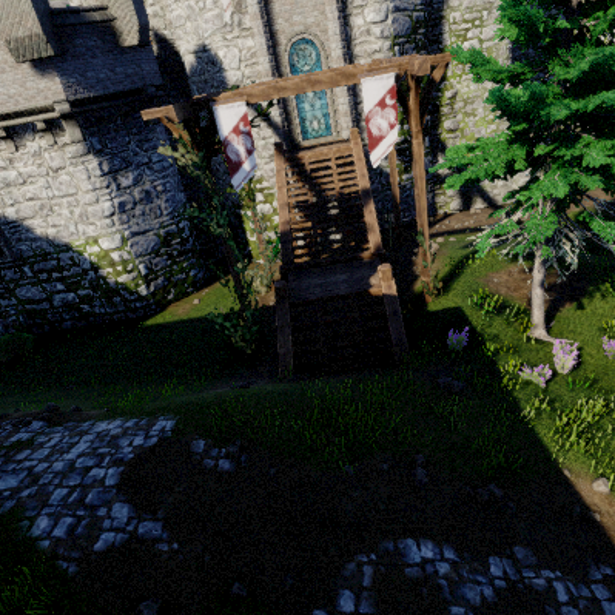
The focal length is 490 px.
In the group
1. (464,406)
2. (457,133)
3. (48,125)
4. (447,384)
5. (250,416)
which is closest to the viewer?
(250,416)

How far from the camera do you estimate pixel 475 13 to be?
2383 centimetres

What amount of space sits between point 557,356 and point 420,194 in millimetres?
5724

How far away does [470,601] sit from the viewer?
6414 millimetres

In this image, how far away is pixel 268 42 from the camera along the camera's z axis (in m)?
21.1

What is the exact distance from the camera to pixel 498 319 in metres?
14.0

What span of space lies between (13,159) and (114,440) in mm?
15082

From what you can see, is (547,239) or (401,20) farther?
(401,20)

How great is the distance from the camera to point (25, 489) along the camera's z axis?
778cm

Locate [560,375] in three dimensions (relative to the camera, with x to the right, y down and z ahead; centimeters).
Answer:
(614, 169, 1152)

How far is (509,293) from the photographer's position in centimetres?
1573

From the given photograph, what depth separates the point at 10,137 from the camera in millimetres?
19166

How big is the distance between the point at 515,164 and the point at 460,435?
20.7 ft

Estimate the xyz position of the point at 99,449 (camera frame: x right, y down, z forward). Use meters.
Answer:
(-3.69, 2.59, 8.76)

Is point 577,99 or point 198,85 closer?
point 577,99

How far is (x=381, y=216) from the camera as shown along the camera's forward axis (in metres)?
24.3

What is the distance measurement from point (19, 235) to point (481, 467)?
65.4ft

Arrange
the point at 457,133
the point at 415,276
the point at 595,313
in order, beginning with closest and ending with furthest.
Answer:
1. the point at 595,313
2. the point at 415,276
3. the point at 457,133

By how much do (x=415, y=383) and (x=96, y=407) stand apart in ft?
28.4

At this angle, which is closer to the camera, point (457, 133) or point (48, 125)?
point (48, 125)

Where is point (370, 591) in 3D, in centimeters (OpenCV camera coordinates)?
(89, 397, 642)

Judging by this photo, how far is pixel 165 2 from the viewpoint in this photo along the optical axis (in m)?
24.1

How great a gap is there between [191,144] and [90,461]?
8635 mm
